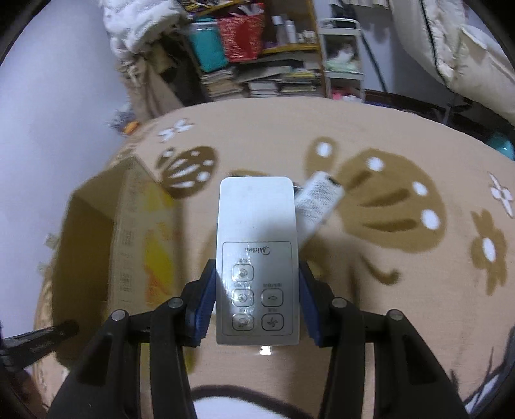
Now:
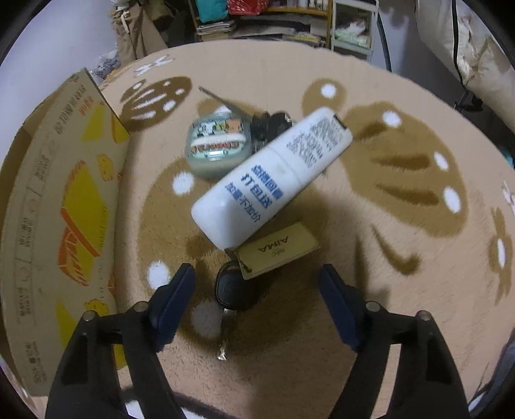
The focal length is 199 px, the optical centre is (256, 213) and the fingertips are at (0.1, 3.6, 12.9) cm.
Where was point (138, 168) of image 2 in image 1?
[190, 230]
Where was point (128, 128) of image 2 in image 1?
[172, 195]
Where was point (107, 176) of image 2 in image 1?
[168, 237]
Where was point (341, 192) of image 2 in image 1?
[337, 234]
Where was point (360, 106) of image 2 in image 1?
[349, 159]
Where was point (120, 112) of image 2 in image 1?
[160, 180]
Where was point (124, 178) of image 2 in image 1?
[180, 237]
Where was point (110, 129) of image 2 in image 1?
[162, 201]
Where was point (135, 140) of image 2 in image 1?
[181, 206]
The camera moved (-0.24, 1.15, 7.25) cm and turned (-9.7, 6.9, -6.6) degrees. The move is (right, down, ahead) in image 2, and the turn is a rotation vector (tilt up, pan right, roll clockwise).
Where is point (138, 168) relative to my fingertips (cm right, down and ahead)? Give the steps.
Same point in image 1: (190, 230)
Lens distortion: too large to triangulate
Depth by eye ≈ 16.1 cm
Right of the camera ≈ -11.2 cm
Down from the camera ≈ -4.3 cm
Offset = (right, down, depth) − fingertips = (-11.2, -4.3, 16.1) − (0.1, 3.6, 12.9) = (-11.3, -7.9, 3.2) cm
Would the fingertips close on that exact spot? no
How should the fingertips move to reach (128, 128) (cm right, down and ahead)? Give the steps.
Same point in image 1: (172, 195)
Lens distortion: too large to triangulate
Depth by eye ≈ 18.6 cm
Right of the camera ≈ -15.3 cm
Down from the camera ≈ -10.3 cm
Offset = (right, down, depth) − fingertips = (-15.3, -10.3, 18.6) − (0.1, 3.6, 12.9) = (-15.4, -13.9, 5.7) cm
Would the fingertips close on that exact spot? no
